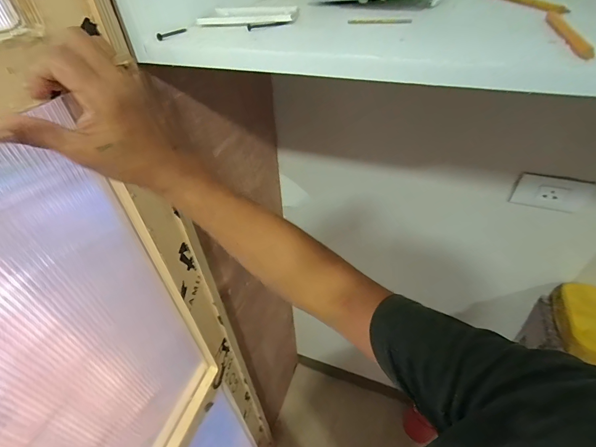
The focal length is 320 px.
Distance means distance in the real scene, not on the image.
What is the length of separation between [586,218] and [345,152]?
482mm

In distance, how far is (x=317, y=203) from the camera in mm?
877

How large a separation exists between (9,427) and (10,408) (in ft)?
0.279

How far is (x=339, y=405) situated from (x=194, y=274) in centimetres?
120.8

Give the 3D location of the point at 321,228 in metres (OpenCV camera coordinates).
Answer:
(0.070, 0.013, 0.921)

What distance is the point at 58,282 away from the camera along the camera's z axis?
6.254 feet

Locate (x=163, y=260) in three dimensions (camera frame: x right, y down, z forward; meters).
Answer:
(-0.196, 0.054, 0.459)

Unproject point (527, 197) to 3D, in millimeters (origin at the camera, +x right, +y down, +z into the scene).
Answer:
(458, -52, 639)

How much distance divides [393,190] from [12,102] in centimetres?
71.0

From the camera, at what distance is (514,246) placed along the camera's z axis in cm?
74.9

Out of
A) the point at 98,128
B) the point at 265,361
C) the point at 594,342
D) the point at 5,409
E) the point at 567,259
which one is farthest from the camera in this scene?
the point at 5,409

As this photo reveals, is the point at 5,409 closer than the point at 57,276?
Yes

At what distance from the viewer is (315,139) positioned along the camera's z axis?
750 mm

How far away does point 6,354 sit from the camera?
1.673m

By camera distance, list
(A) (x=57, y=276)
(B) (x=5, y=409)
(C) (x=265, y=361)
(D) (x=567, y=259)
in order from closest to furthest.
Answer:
1. (D) (x=567, y=259)
2. (C) (x=265, y=361)
3. (B) (x=5, y=409)
4. (A) (x=57, y=276)

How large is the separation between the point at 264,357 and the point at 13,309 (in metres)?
1.572

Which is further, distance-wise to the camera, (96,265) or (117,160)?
(96,265)

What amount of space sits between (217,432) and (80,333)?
1270mm

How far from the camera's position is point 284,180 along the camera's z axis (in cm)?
85.5

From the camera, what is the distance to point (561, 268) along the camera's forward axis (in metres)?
0.720

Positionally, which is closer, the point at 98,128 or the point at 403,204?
the point at 98,128

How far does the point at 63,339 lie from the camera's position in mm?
1888

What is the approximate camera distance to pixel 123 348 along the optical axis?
2035 mm
